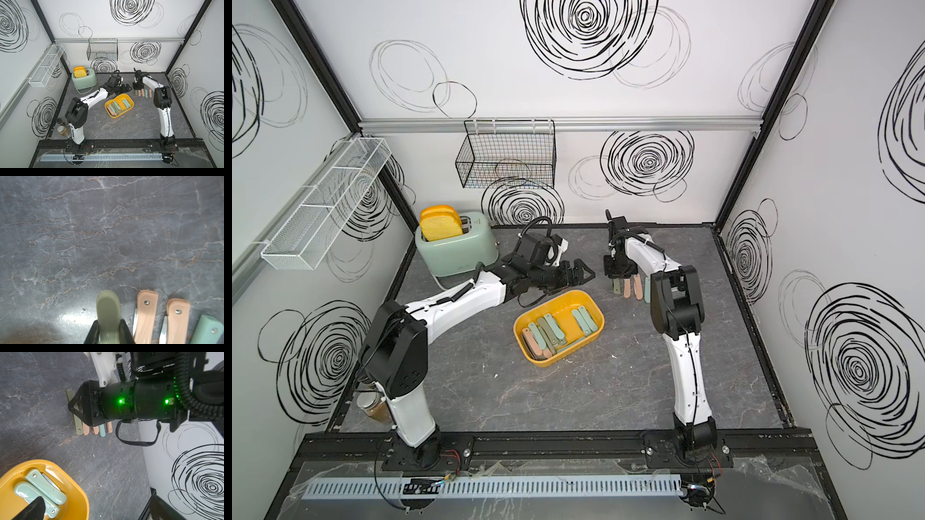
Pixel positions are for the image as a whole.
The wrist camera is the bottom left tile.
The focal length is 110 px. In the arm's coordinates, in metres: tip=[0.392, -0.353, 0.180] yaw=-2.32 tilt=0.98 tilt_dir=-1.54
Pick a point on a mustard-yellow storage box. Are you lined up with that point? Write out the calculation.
Mustard-yellow storage box: pixel (76, 491)
Going straight down, the gripper lands at: (33, 477)
Gap right in the image ~ 0.061 m
Gap up in the image ~ -0.027 m
Image right, in the arm's axes = (cos(yaw), sin(yaw)) = (cos(-2.32), sin(-2.32)) = (-0.681, -0.732)
Image up, in the arm's axes = (-sin(yaw), cos(yaw)) = (0.732, -0.681)
Move = gap right * image right + gap up * image up = 0.061 * (-0.681, -0.732) + (-0.027) * (0.732, -0.681) = (-0.061, -0.026) m
Target = tip + move = (0.392, -0.353) + (-0.061, -0.026) = (0.331, -0.379) m
Length of the move = sqrt((-0.061)**2 + (-0.026)**2) = 0.066 m
Lined up (within 0.02 m)? 0.066 >= 0.02, so no
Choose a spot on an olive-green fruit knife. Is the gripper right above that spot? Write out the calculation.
Olive-green fruit knife: pixel (77, 424)
Going straight down, the gripper lands at: (33, 477)
Gap right in the image ~ 0.095 m
Gap up in the image ~ 0.110 m
Image right, in the arm's axes = (cos(yaw), sin(yaw)) = (cos(-2.32), sin(-2.32)) = (-0.681, -0.732)
Image up, in the arm's axes = (-sin(yaw), cos(yaw)) = (0.732, -0.681)
Move = gap right * image right + gap up * image up = 0.095 * (-0.681, -0.732) + 0.110 * (0.732, -0.681) = (0.016, -0.144) m
Target = tip + move = (0.392, -0.353) + (0.016, -0.144) = (0.408, -0.497) m
Length of the move = sqrt(0.016**2 + (-0.144)**2) = 0.145 m
Lined up (within 0.02 m)? 0.145 >= 0.02, so no
